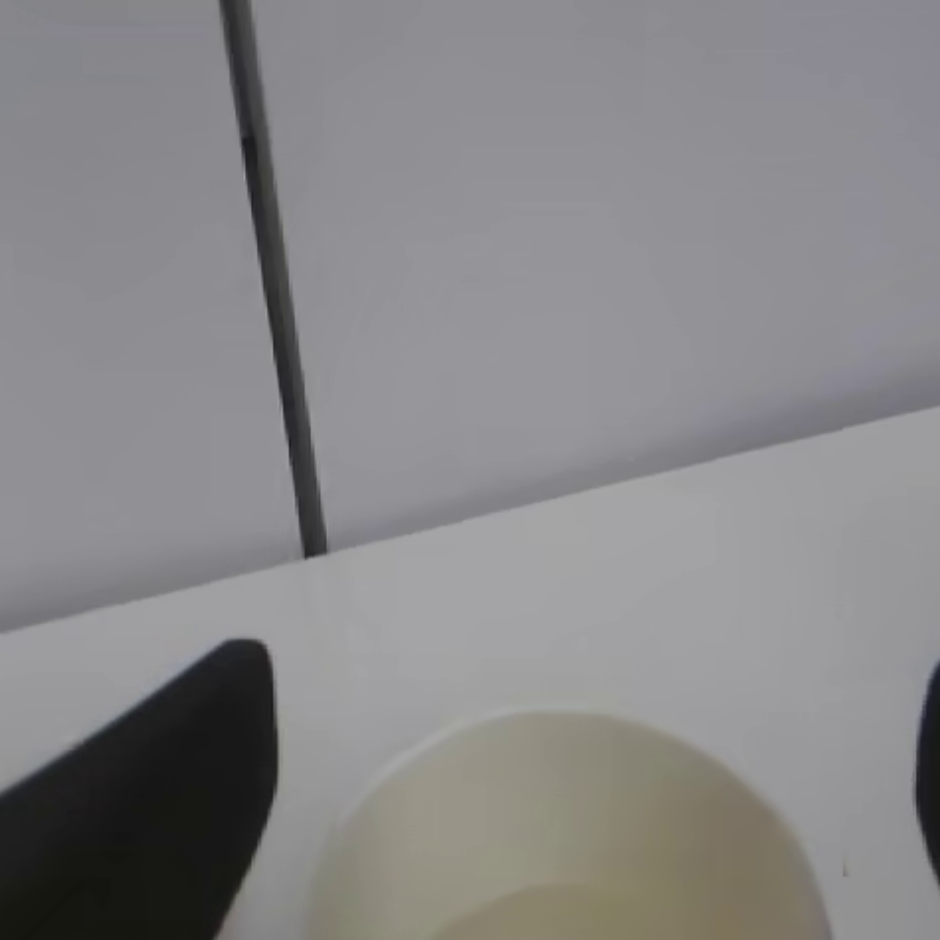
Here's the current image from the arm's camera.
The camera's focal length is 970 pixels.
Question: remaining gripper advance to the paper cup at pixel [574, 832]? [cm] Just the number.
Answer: 3.3

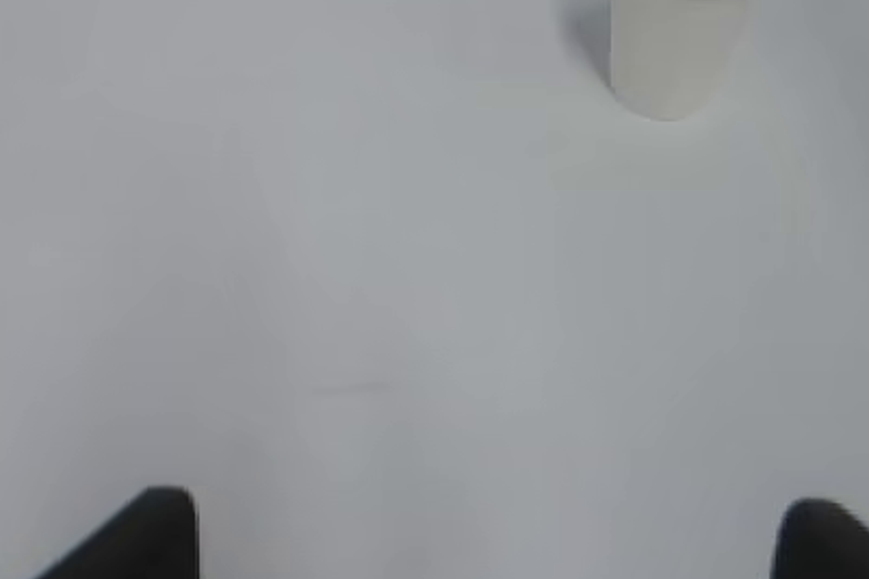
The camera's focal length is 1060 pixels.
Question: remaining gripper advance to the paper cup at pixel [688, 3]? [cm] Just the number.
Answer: 35.5

